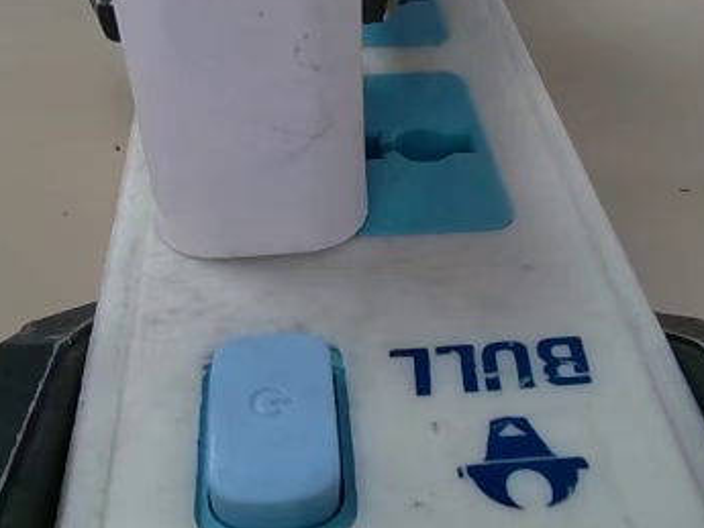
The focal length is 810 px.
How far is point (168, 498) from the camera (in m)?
0.065
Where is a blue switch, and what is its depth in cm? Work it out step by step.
Pixel: (272, 453)
Opposite edges: (204, 438), (338, 427)
Size in pixels = √((338 − 204)² + (438 − 427)²) = 134 px
Real size ≈ 1.1 cm
Distance = focal length × real size ÷ size in pixels = 810 × 1.1 ÷ 134 = 6.6 cm
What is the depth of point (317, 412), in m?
0.066
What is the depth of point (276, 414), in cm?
6.6
